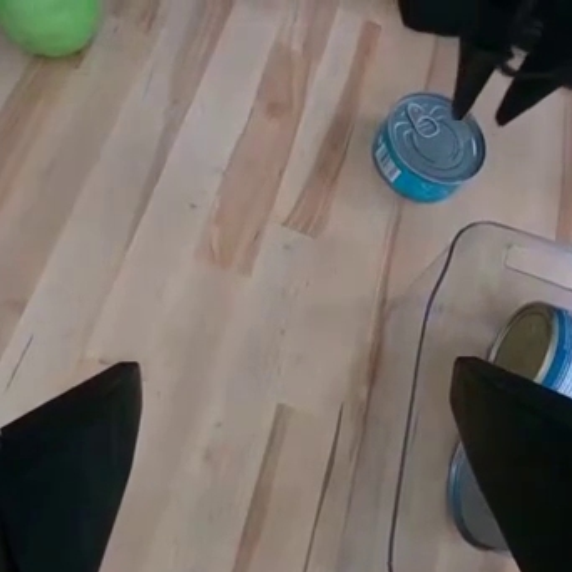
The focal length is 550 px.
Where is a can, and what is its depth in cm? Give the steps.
Pixel: (430, 143)
Opposite edges: (386, 117), (467, 179)
Size in the image = √((467 − 386)² + (179 − 117)²) = 102 px
Physical size ≈ 8.0 cm
Distance = focal length × physical size / size in the image = 550 × 8.0 / 102 = 43.1 cm
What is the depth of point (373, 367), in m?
0.392
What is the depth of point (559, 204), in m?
0.480
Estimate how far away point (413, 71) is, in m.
0.494
